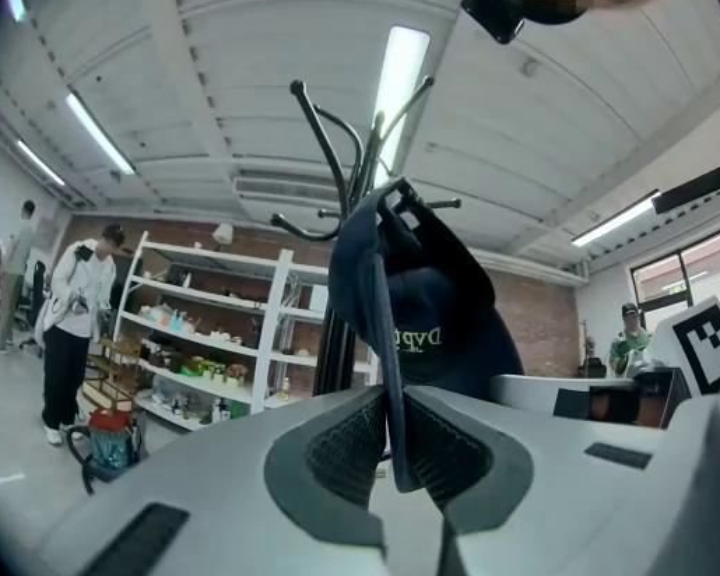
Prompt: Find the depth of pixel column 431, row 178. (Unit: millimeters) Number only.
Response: 1903

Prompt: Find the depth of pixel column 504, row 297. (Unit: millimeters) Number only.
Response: 2710

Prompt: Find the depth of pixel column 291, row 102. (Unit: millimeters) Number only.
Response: 1348

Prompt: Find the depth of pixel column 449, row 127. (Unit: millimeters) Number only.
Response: 1332

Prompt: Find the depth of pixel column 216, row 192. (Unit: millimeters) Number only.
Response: 2603

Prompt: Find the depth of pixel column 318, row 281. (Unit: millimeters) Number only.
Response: 2300

